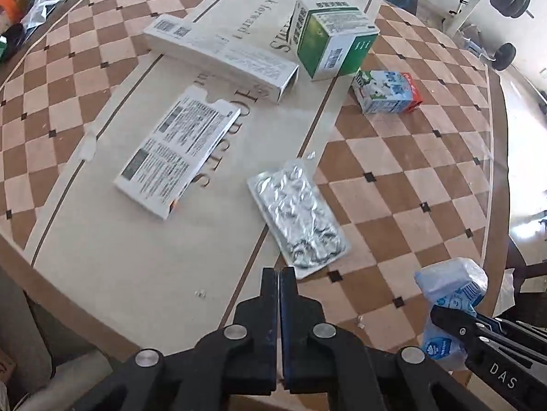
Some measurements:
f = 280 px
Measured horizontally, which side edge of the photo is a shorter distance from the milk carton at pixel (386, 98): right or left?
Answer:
right
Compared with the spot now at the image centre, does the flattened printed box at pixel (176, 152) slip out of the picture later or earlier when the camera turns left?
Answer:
later
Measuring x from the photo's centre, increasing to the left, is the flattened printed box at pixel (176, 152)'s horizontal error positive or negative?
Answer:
positive
